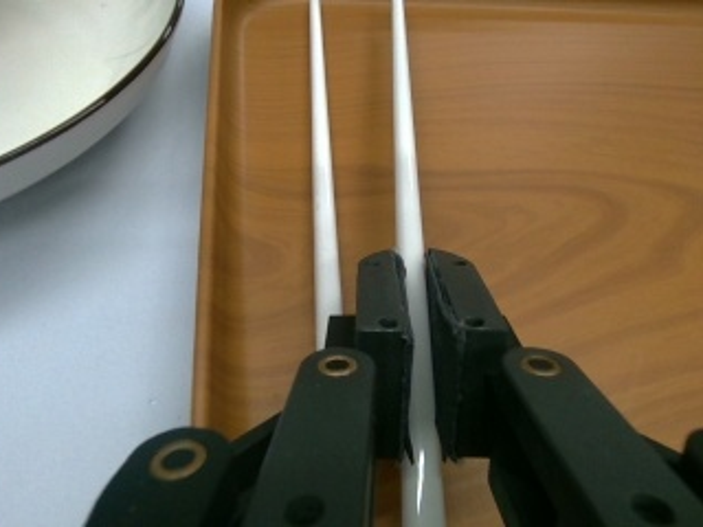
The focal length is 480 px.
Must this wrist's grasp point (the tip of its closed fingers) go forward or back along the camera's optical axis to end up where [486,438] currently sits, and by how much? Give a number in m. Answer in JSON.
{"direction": "back", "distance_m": 0.037}

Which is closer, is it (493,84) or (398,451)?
(398,451)

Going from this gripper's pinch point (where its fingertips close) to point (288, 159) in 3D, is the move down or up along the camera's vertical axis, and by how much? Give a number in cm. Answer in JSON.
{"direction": "up", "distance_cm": 3.8}

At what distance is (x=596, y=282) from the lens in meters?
0.127

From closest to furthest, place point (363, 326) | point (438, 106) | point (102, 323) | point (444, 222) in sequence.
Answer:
1. point (363, 326)
2. point (102, 323)
3. point (444, 222)
4. point (438, 106)

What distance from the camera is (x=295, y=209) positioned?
0.432ft

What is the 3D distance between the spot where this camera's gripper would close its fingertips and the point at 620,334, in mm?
57

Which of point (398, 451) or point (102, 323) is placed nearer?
point (398, 451)

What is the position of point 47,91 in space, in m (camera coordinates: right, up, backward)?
(-0.091, 0.052, -0.144)

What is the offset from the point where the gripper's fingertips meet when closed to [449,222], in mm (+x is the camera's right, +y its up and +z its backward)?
(15, 19, -21)

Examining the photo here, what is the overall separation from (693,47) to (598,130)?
89 millimetres

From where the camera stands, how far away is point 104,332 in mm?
110

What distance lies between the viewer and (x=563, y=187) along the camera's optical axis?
146 millimetres

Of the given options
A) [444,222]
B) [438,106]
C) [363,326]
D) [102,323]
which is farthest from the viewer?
[438,106]

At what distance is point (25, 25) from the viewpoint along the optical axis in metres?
0.158

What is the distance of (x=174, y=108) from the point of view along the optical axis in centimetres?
15.4

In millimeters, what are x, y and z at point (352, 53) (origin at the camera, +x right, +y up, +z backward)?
(0, 77, -175)

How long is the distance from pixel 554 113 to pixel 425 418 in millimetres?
131

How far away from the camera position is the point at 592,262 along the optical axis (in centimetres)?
13.1

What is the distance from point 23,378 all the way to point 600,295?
0.139 metres

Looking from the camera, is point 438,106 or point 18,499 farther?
point 438,106

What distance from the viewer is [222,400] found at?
99 mm

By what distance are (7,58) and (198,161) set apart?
7.1 cm

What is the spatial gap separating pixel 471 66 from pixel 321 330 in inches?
5.01

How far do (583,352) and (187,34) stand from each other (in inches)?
6.69

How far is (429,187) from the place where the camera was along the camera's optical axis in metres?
0.141

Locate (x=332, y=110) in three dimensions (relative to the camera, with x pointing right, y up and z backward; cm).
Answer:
(-0.6, 5.0, -15.6)
